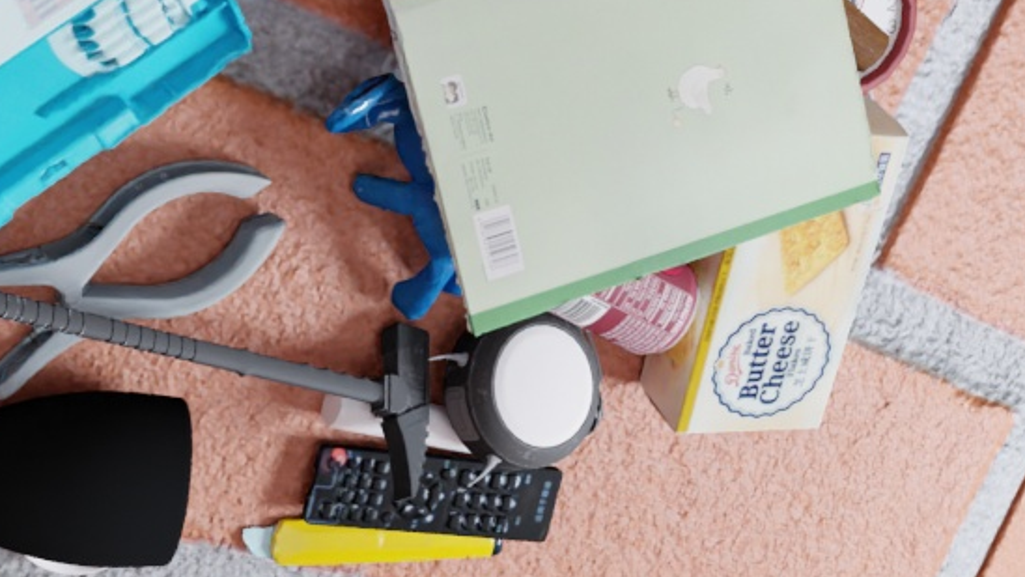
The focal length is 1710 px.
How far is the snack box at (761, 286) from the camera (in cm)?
102.2
